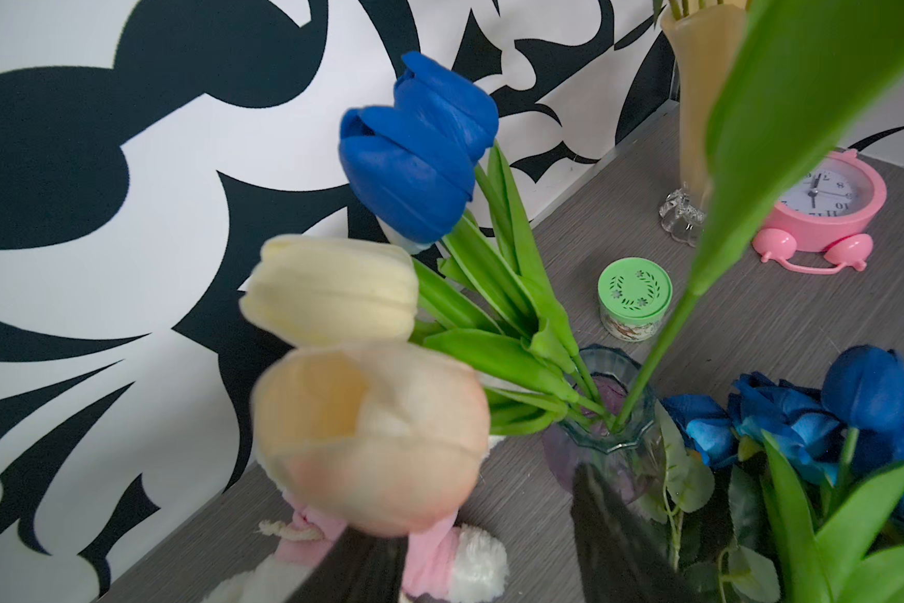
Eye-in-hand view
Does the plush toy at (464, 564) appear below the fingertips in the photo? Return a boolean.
True
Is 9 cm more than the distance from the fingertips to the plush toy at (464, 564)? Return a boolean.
False
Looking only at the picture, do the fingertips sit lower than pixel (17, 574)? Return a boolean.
False
